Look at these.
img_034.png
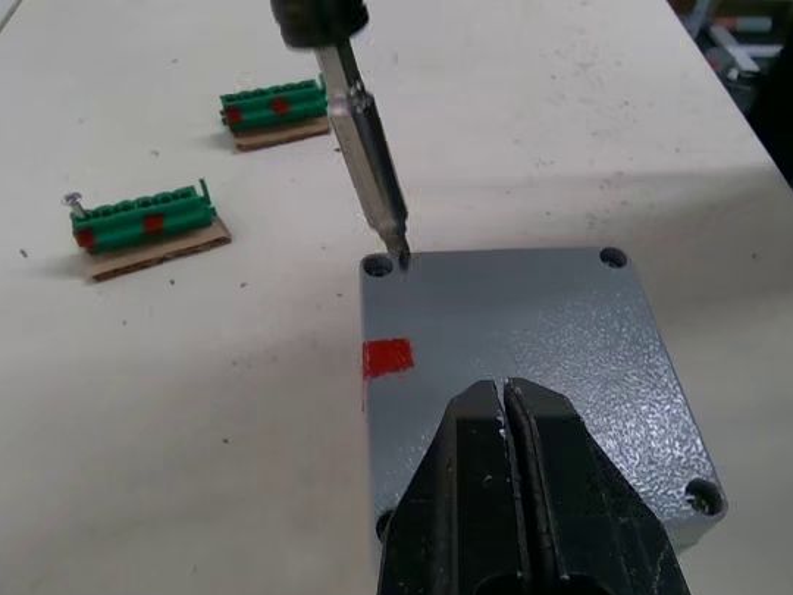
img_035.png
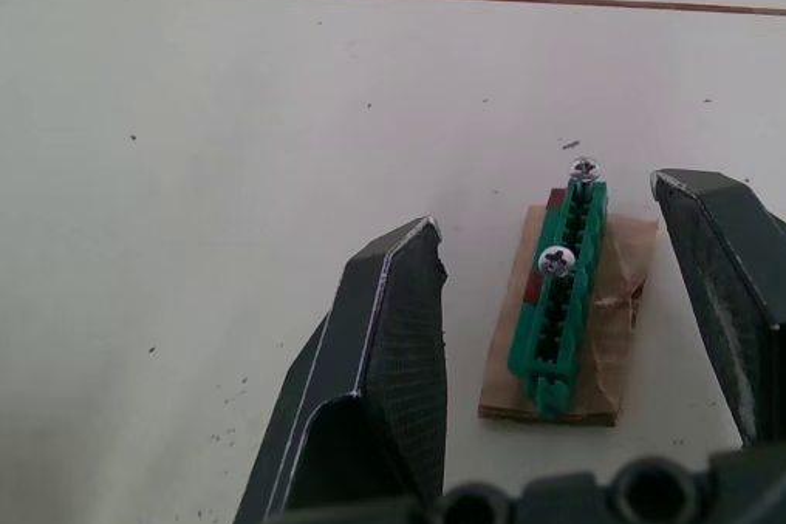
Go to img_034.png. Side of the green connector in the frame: left.
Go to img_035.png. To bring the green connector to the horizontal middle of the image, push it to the left.
